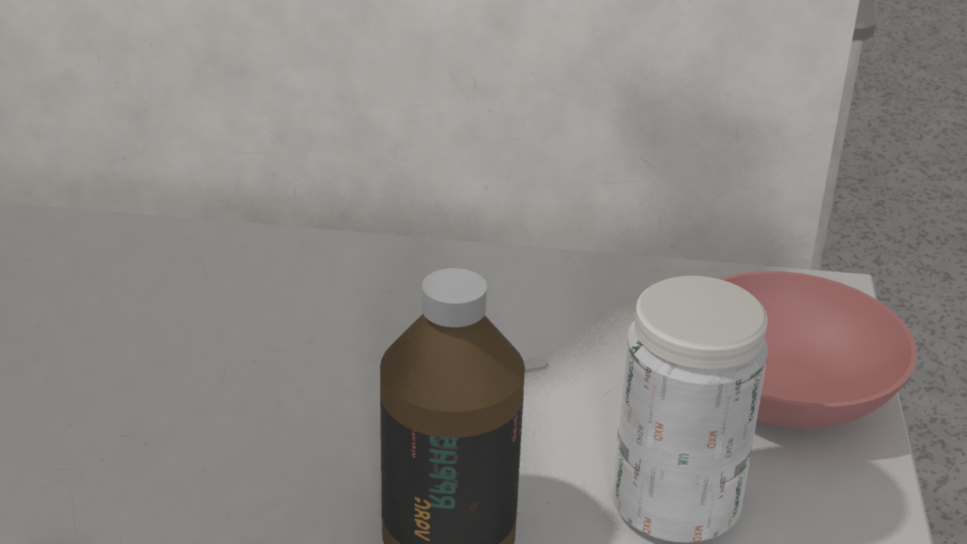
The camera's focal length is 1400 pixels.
- Depth check: is the surface at (x=292, y=64) in front of the bottle at pixel (x=451, y=421) from the camera's point of view? (yes/no)
- no
- How far is the surface at (x=424, y=134) from where the picture was taken?
- ~1.27 m
- What's the depth of the bowl at pixel (x=826, y=350) in this frame?
- ~0.86 m
- What distance separates the jar at pixel (x=689, y=407) from the camera?
- ~0.67 m
